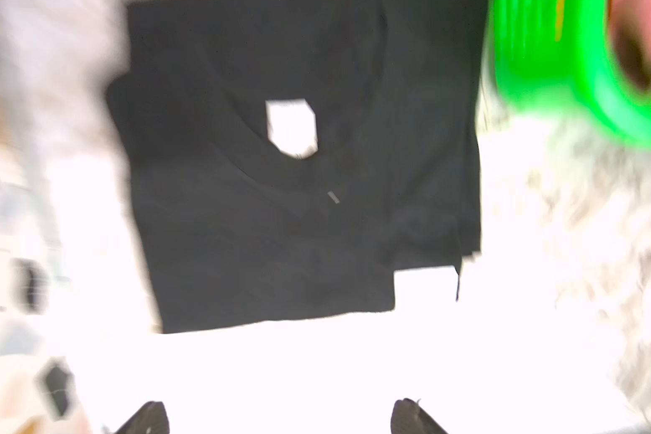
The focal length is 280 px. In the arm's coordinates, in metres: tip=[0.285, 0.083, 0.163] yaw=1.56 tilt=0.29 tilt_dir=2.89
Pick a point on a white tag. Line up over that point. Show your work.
White tag: at (292, 116)
Going straight down, the gripper lands at: (271, 279)
Gap right in the picture ≈ 0.018 m
Gap up in the picture ≈ 0.124 m
Picture right, in the arm's axes = (cos(yaw), sin(yaw)) = (cos(1.56), sin(1.56)) = (0.011, 1.000)
Picture up, in the arm's axes = (-sin(yaw), cos(yaw)) = (-1.000, 0.011)
Move = gap right × picture right + gap up × picture up = 0.018 × (0.011, 1.000) + 0.124 × (-1.000, 0.011) = (-0.124, 0.019) m
New position = tip + move = (0.285, 0.083) + (-0.124, 0.019) = (0.161, 0.102) m
Length of the move = √((-0.124)² + 0.019²) = 0.125 m
Lined up before moving (within 0.02 m)? 0.125 ≥ 0.02, so no
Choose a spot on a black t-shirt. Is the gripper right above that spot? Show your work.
Black t-shirt: at (275, 237)
Going straight down, the gripper lands at: (271, 279)
Gap right in the picture ≈ 0.004 m
Gap up in the picture ≈ 0.035 m
Picture right, in the arm's axes = (cos(yaw), sin(yaw)) = (cos(1.56), sin(1.56)) = (0.011, 1.000)
Picture up, in the arm's axes = (-sin(yaw), cos(yaw)) = (-1.000, 0.011)
Move = gap right × picture right + gap up × picture up = 0.004 × (0.011, 1.000) + 0.035 × (-1.000, 0.011) = (-0.035, 0.004) m
New position = tip + move = (0.285, 0.083) + (-0.035, 0.004) = (0.250, 0.087) m
Length of the move = √((-0.035)² + 0.004²) = 0.035 m
Lined up (within 0.02 m)? 0.035 ≥ 0.02, so no
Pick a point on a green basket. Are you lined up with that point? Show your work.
Green basket: at (557, 70)
Going straight down, the gripper lands at: (271, 279)
Gap right in the picture ≈ 0.163 m
Gap up in the picture ≈ 0.134 m
Picture right, in the arm's axes = (cos(yaw), sin(yaw)) = (cos(1.56), sin(1.56)) = (0.011, 1.000)
Picture up, in the arm's axes = (-sin(yaw), cos(yaw)) = (-1.000, 0.011)
Move = gap right × picture right + gap up × picture up = 0.163 × (0.011, 1.000) + 0.134 × (-1.000, 0.011) = (-0.132, 0.164) m
New position = tip + move = (0.285, 0.083) + (-0.132, 0.164) = (0.153, 0.247) m
Length of the move = √((-0.132)² + 0.164²) = 0.211 m
Lined up (within 0.02 m)? 0.211 ≥ 0.02, so no
